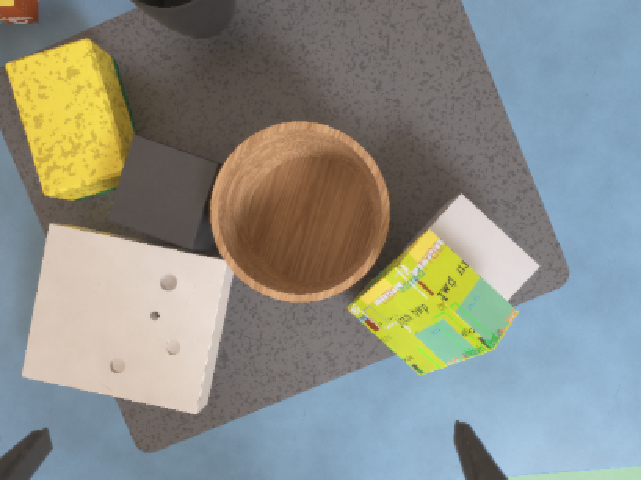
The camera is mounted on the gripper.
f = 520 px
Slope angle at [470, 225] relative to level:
0 degrees
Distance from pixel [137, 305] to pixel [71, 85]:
14cm
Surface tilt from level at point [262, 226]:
0 degrees
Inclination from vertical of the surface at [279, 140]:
2 degrees
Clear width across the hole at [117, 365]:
1cm
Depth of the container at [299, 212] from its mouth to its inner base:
6cm
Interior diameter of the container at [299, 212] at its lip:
9cm
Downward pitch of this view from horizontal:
85 degrees
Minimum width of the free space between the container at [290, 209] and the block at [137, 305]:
1cm
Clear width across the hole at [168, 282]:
1cm
